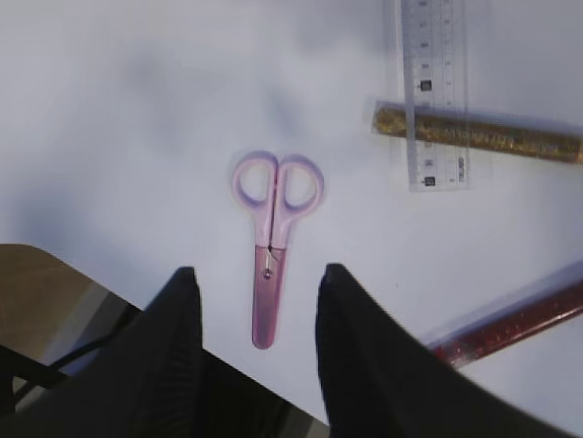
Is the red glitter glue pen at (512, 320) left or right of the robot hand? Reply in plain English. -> For alignment with the red glitter glue pen at (512, 320), the direction of travel is right.
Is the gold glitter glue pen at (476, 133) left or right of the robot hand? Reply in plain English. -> For alignment with the gold glitter glue pen at (476, 133), the direction of travel is right.
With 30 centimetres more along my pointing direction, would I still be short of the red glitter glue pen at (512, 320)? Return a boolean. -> False
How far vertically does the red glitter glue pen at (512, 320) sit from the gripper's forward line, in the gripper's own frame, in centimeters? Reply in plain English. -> In the eye-in-hand camera, the up/down gap between the gripper's aim and the red glitter glue pen at (512, 320) is 11 centimetres down.
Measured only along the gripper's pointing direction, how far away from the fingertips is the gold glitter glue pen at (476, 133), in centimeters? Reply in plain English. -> Along where the gripper points, the separation between its tips and the gold glitter glue pen at (476, 133) is 14 centimetres.
